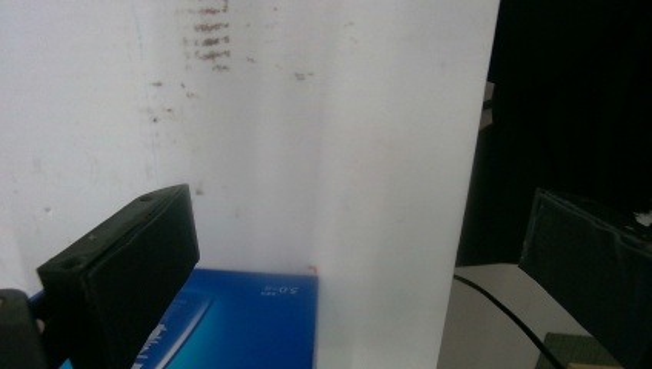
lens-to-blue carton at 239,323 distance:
0.27 meters
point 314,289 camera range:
0.32 meters
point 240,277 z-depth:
0.33 meters
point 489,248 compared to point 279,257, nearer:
point 279,257
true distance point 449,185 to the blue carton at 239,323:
0.22 meters
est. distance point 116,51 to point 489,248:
0.49 meters
